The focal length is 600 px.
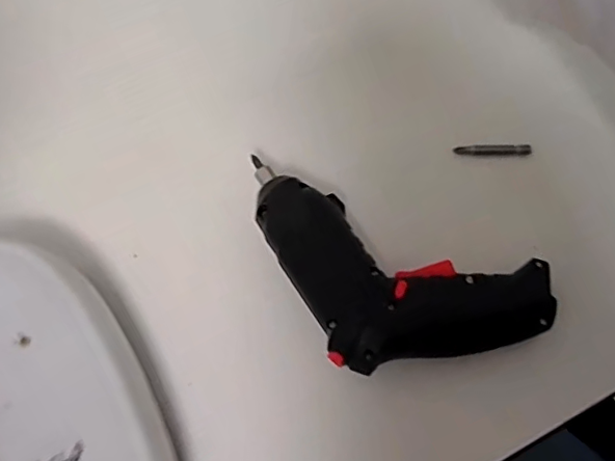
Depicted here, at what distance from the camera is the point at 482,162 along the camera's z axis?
367 mm

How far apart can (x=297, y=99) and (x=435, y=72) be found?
3.56 inches

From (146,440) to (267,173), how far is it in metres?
0.157

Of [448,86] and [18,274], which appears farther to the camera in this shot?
[448,86]

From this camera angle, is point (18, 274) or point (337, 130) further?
point (337, 130)

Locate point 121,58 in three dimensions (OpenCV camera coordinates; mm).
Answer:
(-119, -111, 424)

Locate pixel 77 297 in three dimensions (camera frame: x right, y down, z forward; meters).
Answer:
(-0.116, 0.035, 0.324)

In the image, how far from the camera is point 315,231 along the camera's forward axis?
32.9 centimetres

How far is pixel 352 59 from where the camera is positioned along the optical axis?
1.307ft

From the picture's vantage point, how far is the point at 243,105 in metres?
0.401

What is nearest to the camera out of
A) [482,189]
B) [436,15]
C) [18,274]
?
[18,274]

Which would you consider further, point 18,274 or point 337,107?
point 337,107

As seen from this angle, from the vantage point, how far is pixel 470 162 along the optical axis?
0.367m

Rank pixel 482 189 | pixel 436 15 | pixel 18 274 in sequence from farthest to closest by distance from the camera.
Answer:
pixel 436 15, pixel 482 189, pixel 18 274

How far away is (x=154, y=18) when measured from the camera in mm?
430

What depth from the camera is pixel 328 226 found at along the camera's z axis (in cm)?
33.1

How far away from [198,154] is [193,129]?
0.018m

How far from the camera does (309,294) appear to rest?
326 mm

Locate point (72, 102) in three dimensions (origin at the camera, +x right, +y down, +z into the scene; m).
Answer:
(-0.147, -0.081, 0.415)

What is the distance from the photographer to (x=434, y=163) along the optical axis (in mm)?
369

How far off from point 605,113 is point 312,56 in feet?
0.625

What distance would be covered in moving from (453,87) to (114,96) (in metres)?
0.217

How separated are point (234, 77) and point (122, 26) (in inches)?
3.40
